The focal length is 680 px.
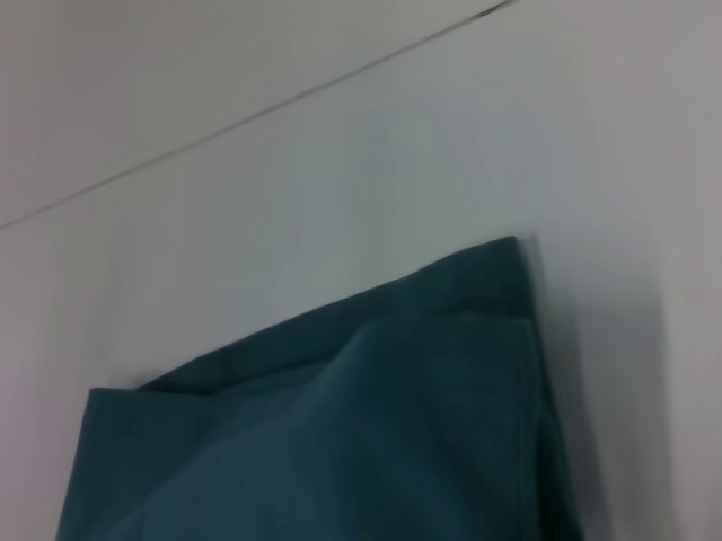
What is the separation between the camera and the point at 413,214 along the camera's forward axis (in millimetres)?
306

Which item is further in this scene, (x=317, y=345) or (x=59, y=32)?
(x=59, y=32)

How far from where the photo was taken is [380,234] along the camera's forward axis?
0.31 metres

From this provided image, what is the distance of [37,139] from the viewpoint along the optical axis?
559mm

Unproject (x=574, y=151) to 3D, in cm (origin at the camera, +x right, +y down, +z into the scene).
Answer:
(8.1, -4.7, 26.8)

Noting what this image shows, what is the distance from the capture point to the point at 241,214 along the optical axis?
0.38 metres

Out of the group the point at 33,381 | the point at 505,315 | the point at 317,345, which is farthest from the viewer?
the point at 33,381

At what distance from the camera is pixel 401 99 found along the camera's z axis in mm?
333

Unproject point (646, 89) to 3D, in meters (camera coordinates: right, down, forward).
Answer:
(0.105, -0.069, 0.258)

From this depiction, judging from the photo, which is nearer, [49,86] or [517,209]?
[517,209]

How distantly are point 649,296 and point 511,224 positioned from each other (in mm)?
62

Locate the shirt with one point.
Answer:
(340, 428)

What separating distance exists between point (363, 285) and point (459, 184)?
62 millimetres

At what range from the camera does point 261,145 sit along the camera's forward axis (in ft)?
1.27

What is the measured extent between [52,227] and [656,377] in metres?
0.43

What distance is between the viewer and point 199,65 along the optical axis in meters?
0.45

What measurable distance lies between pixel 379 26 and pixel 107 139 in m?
0.23

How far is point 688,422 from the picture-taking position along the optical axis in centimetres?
21.4
